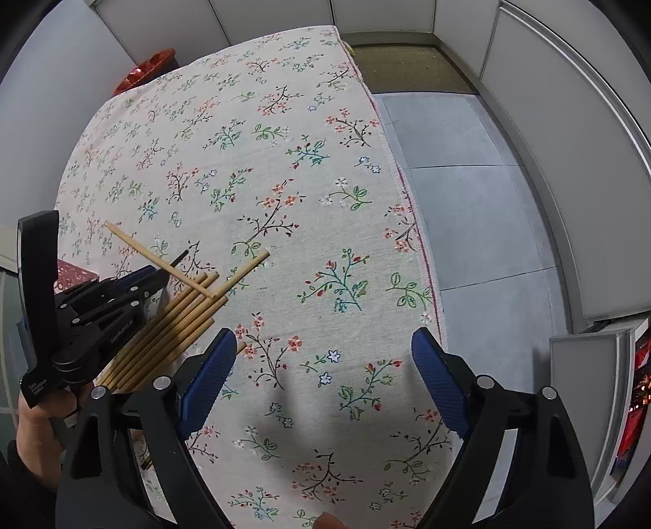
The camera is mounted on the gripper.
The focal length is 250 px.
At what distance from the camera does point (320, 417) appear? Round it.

16 centimetres, roughly.

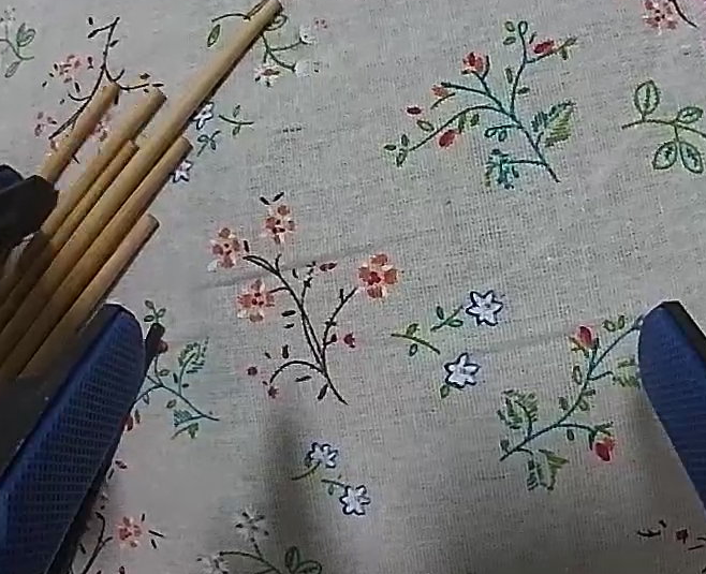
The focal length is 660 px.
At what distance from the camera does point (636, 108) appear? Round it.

16 centimetres, roughly.

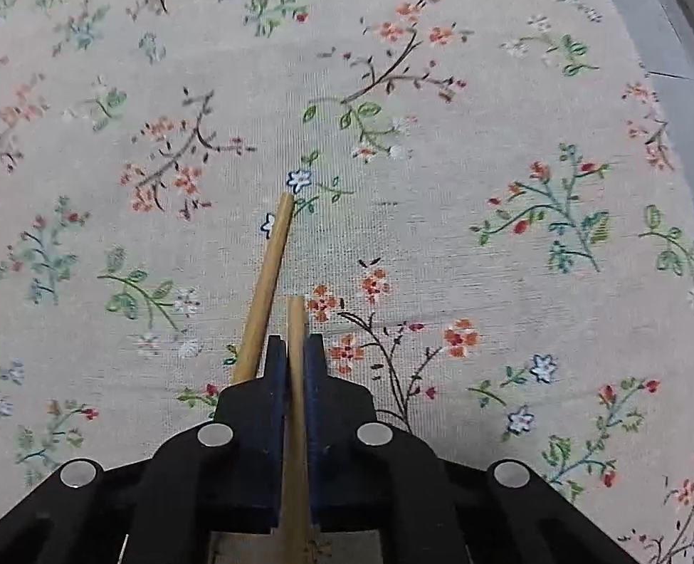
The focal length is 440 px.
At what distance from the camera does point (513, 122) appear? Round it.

14 centimetres, roughly.

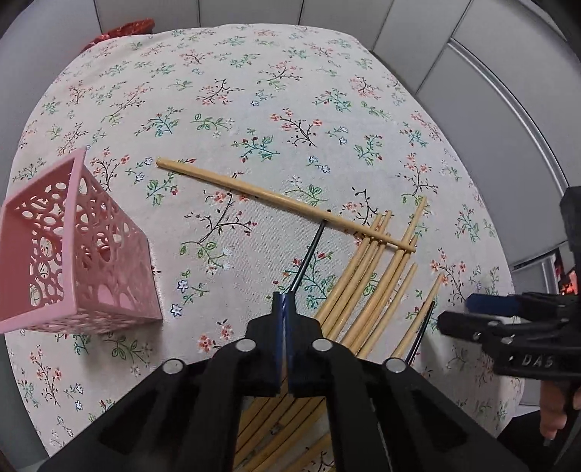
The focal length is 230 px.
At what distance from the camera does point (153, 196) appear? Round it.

17 centimetres, roughly.

